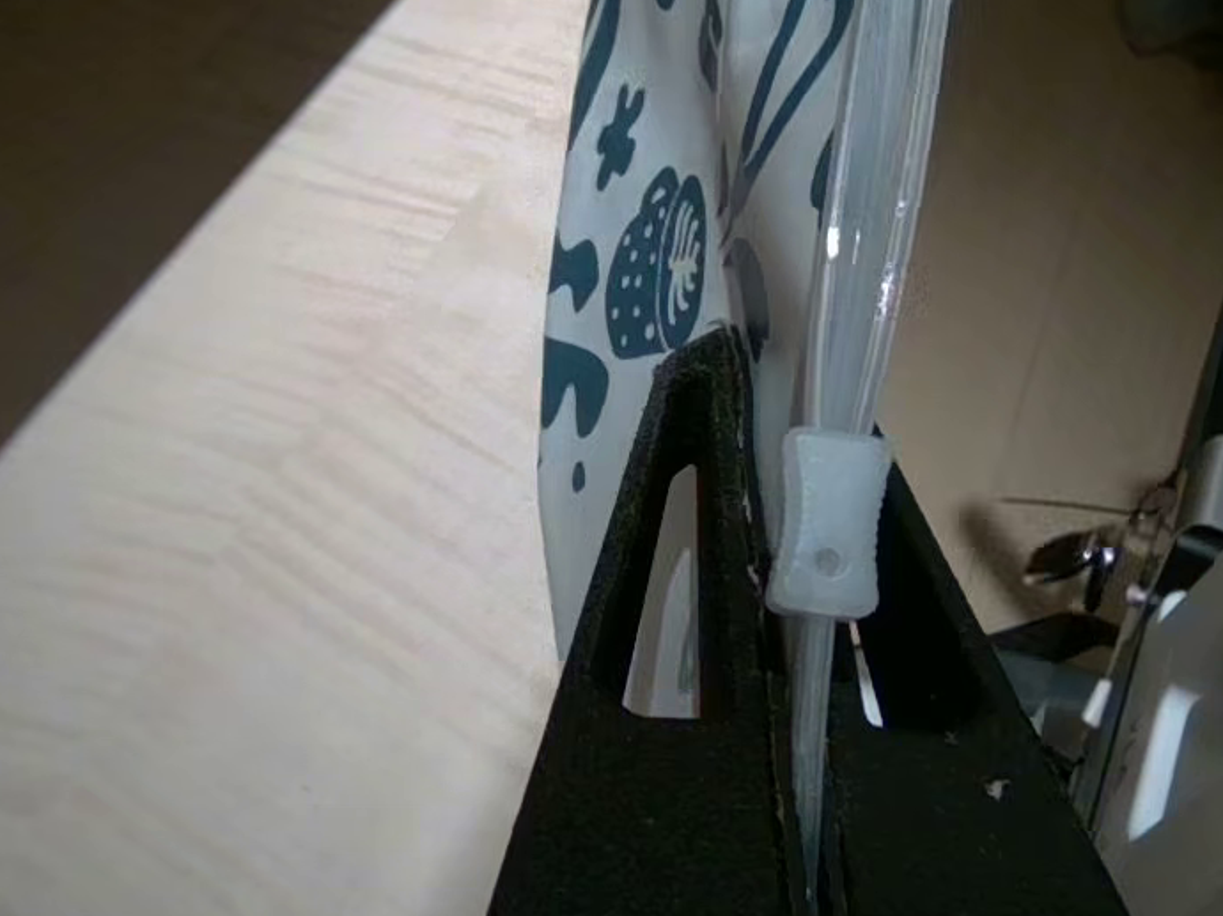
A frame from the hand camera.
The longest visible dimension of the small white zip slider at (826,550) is 0.6 inches.
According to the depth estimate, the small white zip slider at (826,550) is 3.6 inches from the camera.
